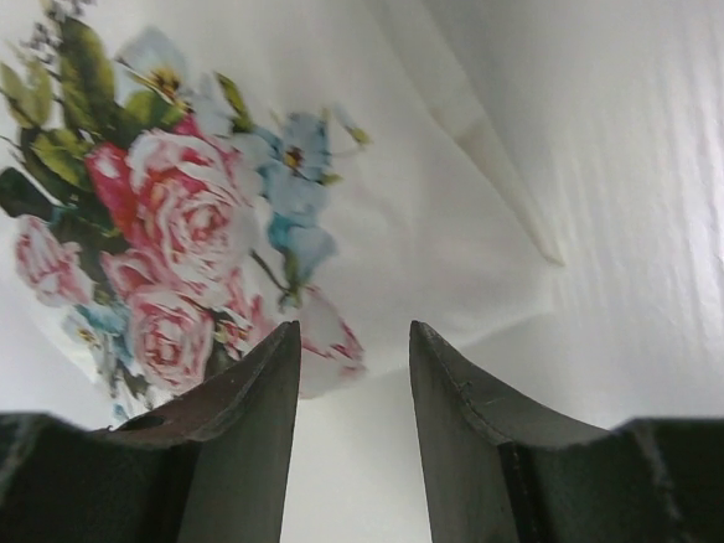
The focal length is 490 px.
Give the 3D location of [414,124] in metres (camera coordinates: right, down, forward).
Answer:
(0.018, -0.050, 0.166)

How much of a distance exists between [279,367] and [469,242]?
0.304 ft

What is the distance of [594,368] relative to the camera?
0.176 metres

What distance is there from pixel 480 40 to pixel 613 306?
0.321ft

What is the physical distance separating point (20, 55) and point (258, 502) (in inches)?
8.95

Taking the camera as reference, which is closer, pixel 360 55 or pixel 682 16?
pixel 682 16

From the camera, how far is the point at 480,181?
0.546ft

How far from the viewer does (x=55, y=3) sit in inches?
7.75

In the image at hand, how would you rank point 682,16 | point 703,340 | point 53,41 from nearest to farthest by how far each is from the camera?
point 682,16, point 703,340, point 53,41

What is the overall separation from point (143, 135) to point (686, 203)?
199mm

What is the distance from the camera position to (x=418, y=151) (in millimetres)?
169

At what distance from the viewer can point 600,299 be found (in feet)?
0.545

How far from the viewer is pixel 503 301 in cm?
18.0

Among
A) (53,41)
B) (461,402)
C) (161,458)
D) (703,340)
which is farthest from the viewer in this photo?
(53,41)

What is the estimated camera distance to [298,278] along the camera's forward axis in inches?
7.75

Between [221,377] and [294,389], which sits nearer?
[221,377]

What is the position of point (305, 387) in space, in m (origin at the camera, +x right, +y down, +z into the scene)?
(-0.026, 0.053, 0.225)

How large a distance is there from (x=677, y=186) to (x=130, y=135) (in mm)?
202

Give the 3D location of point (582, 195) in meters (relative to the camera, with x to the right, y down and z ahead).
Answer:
(0.071, -0.025, 0.156)

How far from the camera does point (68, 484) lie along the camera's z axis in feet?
0.122

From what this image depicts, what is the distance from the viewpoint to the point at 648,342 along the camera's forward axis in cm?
16.5

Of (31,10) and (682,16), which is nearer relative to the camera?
(682,16)

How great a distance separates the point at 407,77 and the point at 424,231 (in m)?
0.053
